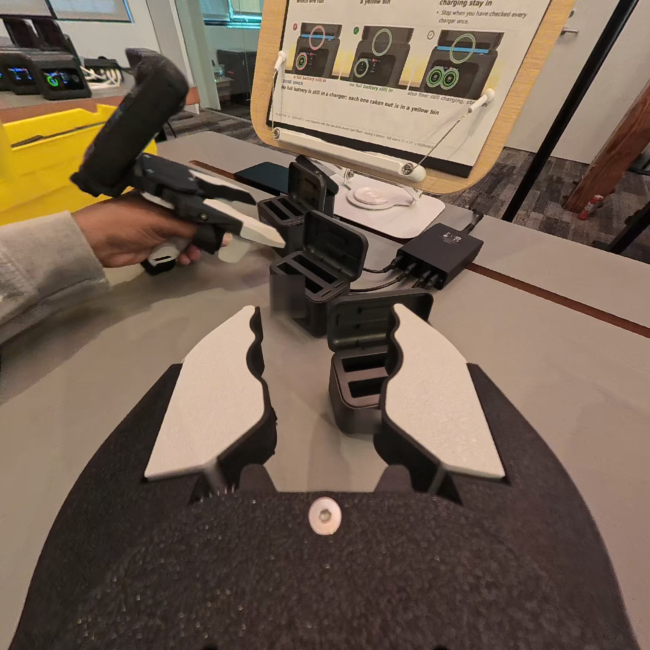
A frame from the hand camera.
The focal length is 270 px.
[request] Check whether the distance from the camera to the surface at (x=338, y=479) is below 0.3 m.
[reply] yes
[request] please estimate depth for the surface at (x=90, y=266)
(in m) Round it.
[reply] 0.25
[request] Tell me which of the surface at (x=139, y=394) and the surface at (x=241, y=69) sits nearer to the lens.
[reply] surface at (x=139, y=394)
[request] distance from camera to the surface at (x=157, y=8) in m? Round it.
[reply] 2.93
